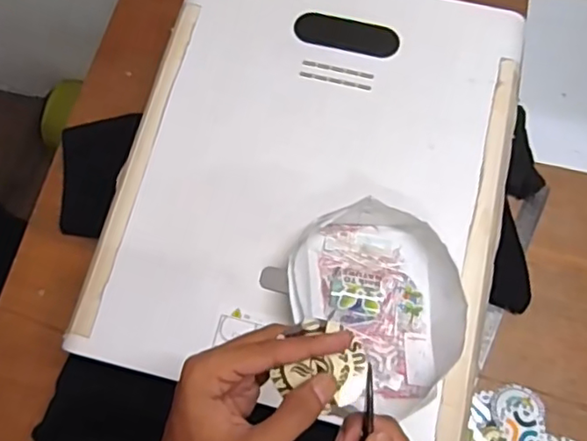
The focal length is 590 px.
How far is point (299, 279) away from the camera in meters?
0.556

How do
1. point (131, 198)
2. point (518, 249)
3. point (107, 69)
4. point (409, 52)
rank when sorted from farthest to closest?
point (107, 69) → point (518, 249) → point (409, 52) → point (131, 198)

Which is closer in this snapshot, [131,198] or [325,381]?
[325,381]

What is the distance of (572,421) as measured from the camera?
73.3 centimetres

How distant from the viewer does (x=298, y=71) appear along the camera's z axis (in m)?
0.682

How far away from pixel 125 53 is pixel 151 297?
1.496 ft

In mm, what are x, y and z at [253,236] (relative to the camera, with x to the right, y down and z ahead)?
(-43, 17, 617)

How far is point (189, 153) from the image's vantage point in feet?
2.118

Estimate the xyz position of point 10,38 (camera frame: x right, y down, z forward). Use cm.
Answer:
(-86.9, -55.7, 176.2)

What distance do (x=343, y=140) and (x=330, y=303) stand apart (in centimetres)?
18.7

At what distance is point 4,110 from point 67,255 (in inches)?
48.93

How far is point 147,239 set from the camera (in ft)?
2.011

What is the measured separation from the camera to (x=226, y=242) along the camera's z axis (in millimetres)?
616

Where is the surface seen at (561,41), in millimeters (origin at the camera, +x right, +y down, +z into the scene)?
(415, -277, 943)

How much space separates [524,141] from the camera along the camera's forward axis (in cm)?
84.0

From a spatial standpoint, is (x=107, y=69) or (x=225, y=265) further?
(x=107, y=69)

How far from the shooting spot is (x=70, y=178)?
79.6cm

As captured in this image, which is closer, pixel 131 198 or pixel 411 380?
pixel 411 380

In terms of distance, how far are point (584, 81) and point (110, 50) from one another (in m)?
0.724

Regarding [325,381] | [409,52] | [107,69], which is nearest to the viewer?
[325,381]

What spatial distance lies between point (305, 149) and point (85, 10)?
56.89 inches

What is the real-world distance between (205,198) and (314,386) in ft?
1.053

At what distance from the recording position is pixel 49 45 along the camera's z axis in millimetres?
1801
